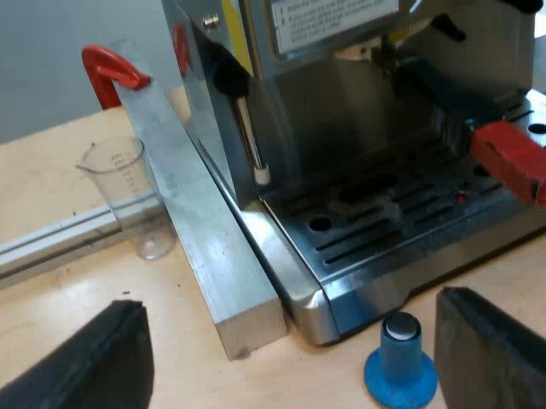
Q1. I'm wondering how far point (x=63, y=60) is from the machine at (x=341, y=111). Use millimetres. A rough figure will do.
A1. 698mm.

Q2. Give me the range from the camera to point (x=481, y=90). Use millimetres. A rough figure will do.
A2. 495mm.

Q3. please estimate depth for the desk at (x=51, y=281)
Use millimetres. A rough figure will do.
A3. 500mm.

